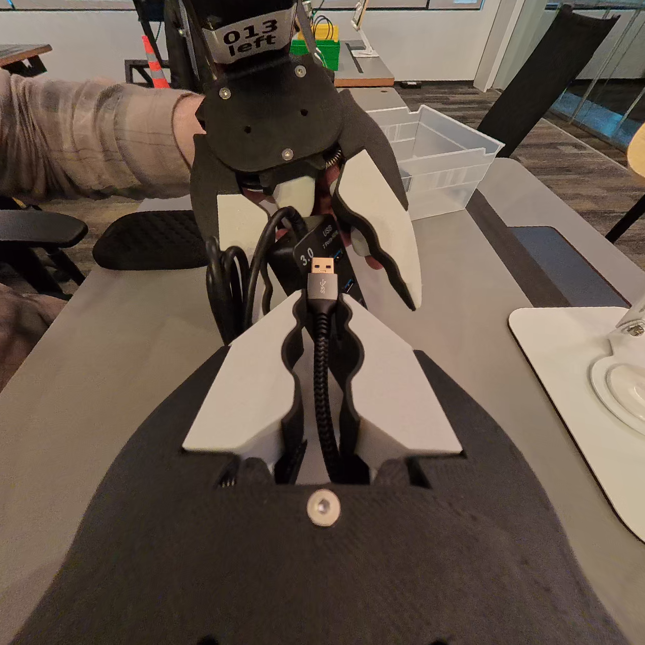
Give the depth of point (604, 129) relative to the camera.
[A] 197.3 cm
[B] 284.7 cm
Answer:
B
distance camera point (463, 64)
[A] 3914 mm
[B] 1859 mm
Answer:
A
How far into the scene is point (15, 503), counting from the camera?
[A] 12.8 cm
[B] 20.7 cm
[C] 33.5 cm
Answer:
B
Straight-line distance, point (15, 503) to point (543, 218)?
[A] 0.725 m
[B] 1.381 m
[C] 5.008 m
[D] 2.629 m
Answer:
A
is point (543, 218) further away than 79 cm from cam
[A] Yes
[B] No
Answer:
B
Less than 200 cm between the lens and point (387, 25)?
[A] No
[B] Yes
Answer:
A
